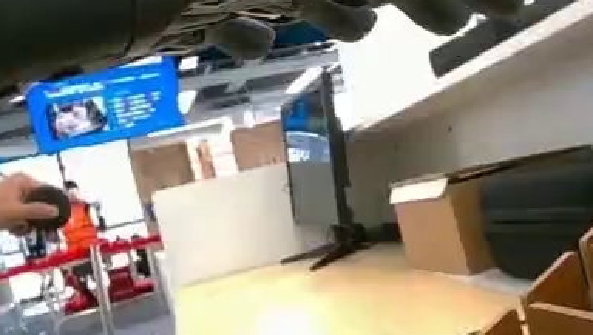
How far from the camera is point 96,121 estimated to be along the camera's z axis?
5111 millimetres

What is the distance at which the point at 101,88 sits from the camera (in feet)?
16.822

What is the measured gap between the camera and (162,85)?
204.18 inches

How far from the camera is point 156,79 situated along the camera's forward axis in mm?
5180
